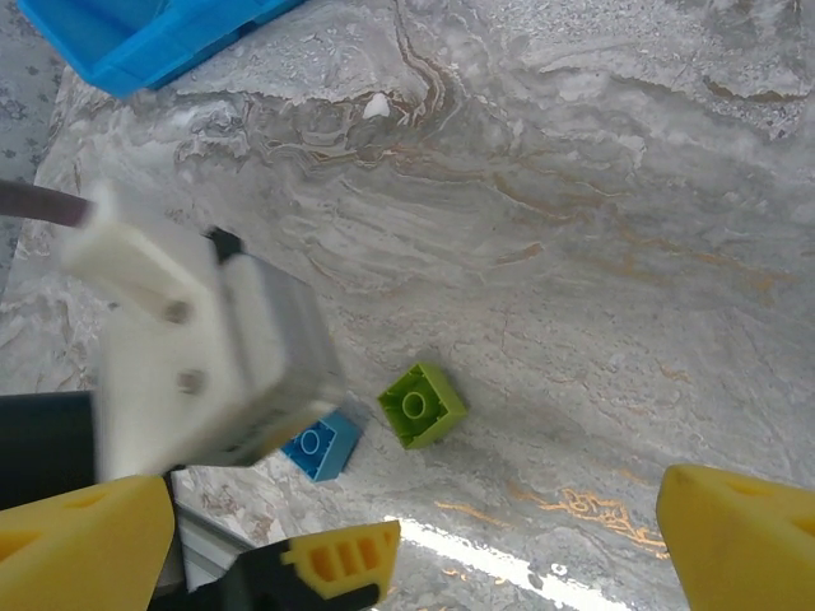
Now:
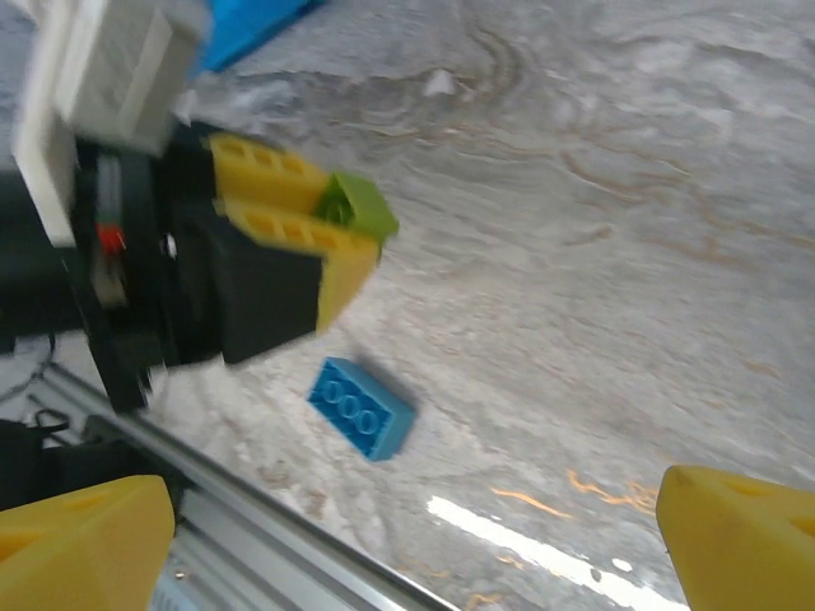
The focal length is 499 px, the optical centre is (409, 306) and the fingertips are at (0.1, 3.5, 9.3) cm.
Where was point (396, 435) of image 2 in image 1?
[341, 454]
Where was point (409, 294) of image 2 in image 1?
[351, 313]
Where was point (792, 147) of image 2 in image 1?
[696, 171]
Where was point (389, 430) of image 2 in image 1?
[333, 449]
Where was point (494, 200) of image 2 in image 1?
[432, 220]
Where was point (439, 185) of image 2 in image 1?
[379, 205]
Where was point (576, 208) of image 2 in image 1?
[508, 227]
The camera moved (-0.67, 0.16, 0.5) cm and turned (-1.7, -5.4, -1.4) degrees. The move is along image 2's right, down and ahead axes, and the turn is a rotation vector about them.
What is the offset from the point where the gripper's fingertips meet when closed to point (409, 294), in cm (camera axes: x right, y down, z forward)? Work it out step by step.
In image 1: (351, 313)
Lens distortion: small
Without the rotation = (351, 313) rotated by (1.7, 5.4, 1.4) degrees = (398, 297)
Parallax in x = 398 - 409 = -11 px
Pixels from centre = 398 - 409 = -11 px
Depth = (focal length · move right - pixels from centre · move ahead) / parallax = (499 · (-0.67) - (-11) · 0.5) / (-11) = (-334.33 - (-5.5)) / (-11) = -328.83 / (-11) = 29.9 cm
Right of the camera = (x - centre x) · depth / focal length = (409 - 409) · 29.9 / 499 = 0.0 cm
Down from the camera = (y - centre y) · depth / focal length = (294 - 306) · 29.9 / 499 = -0.7 cm
From the fingertips = (right, down, depth) - fingertips = (0.0, -0.7, 29.9) - (0.1, 3.5, 9.3) = (-0.1, -4.2, 20.6) cm
Is that point where the fingertips would close? no
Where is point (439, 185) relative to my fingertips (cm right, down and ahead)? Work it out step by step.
In image 1: (379, 205)
Lens distortion: small, but the parallax is too slight for a reliable depth
Estimated depth ≈ 30.3 cm
Right of the camera = (x - centre x) · depth / focal length = (439 - 409) · 30.3 / 499 = 1.8 cm
Down from the camera = (y - centre y) · depth / focal length = (185 - 306) · 30.3 / 499 = -7.3 cm
From the fingertips = (right, down, depth) - fingertips = (1.8, -7.3, 30.3) - (0.1, 3.5, 9.3) = (1.7, -10.8, 21.0) cm
Is that point where the fingertips would close? no
